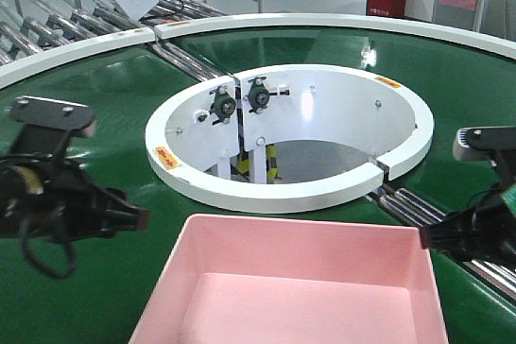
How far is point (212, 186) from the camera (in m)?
0.811
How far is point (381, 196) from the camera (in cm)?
89.7
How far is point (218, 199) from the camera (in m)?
0.800
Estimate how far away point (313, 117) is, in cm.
136.2
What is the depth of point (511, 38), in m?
2.109
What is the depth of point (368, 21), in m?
1.733
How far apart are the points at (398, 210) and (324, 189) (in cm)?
13.7
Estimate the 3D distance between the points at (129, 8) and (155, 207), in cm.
141.9
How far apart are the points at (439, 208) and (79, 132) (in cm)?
63.4
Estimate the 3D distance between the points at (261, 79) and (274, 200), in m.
0.551
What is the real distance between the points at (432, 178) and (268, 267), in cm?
39.7
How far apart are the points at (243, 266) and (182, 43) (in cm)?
116.2
